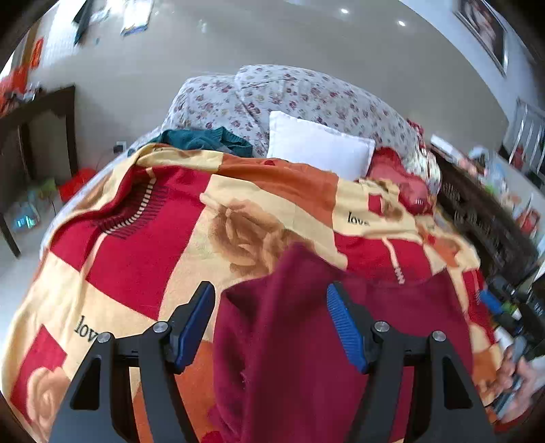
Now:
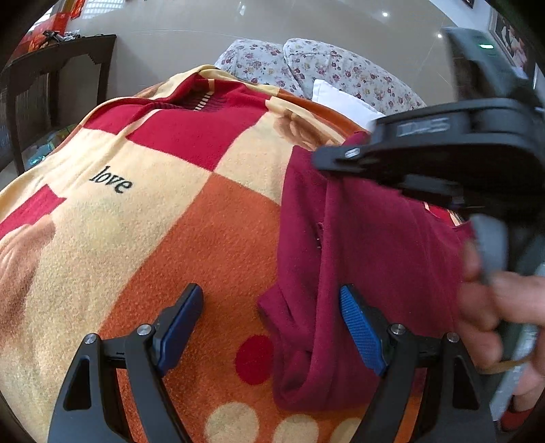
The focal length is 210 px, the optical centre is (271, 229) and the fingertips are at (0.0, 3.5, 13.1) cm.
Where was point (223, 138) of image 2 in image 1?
[159, 278]
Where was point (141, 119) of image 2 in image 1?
[92, 251]
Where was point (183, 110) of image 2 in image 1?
[125, 229]
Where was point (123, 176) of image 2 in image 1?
[96, 330]
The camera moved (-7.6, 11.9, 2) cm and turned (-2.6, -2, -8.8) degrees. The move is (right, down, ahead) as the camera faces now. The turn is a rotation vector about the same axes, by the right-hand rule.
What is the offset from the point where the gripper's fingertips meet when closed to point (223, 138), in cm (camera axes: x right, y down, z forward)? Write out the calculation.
Same point in image 1: (159, 278)
Lens distortion: too large to triangulate
Estimated depth ≈ 19.1 cm
Right of the camera ≈ -4.8 cm
Down from the camera ≈ -9.1 cm
From the fingertips = (right, down, depth) − fingertips = (-4.8, -9.1, 19.1) − (0.0, 3.5, 13.1) = (-4.8, -12.6, 6.0) cm
If I closed now, would that point be between the fingertips? no
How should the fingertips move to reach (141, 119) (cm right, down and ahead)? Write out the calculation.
Same point in image 1: (92, 251)
Lens distortion: too large to triangulate
Estimated depth ≈ 19.2 cm
Right of the camera ≈ -15.7 cm
Down from the camera ≈ -13.3 cm
From the fingertips = (right, down, depth) − fingertips = (-15.7, -13.3, 19.2) − (0.0, 3.5, 13.1) = (-15.7, -16.8, 6.1) cm
If I closed now, would that point be between the fingertips? no
